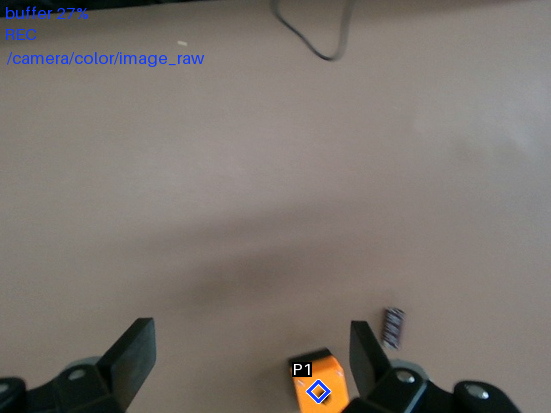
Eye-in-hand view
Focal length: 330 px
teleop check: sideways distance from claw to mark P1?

Right 7.3 cm.

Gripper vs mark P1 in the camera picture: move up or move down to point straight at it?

Down.

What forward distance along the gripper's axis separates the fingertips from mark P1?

29.9 cm.

